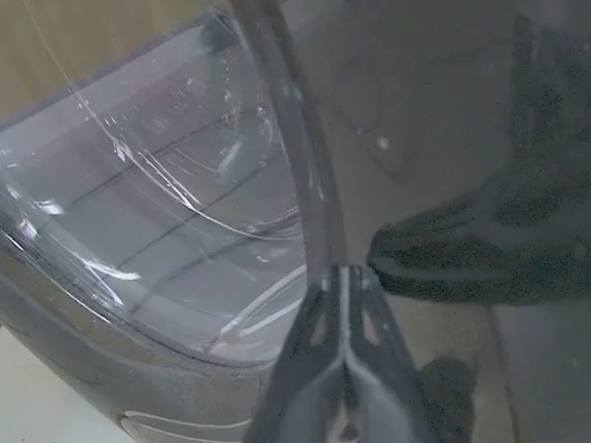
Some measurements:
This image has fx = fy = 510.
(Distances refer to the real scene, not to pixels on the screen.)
Euclidean distance the spot at column 90, row 293 to the spot at column 9, row 185 = 9.2 cm
the spot at column 71, row 290 depth from viewpoint = 33.5 cm
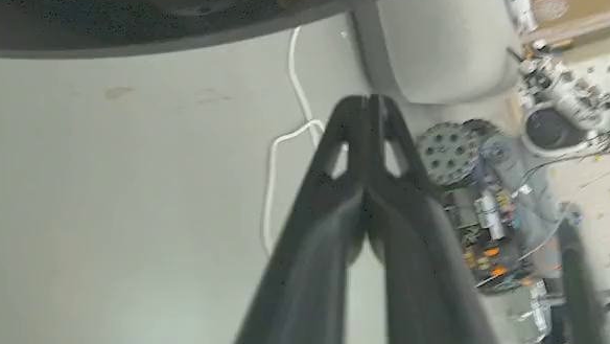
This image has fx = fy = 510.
Euclidean distance the spot at column 15, row 331 to the spot at column 4, row 227 = 10.3 cm
the spot at column 4, row 227 depth from viewpoint = 57.4 cm
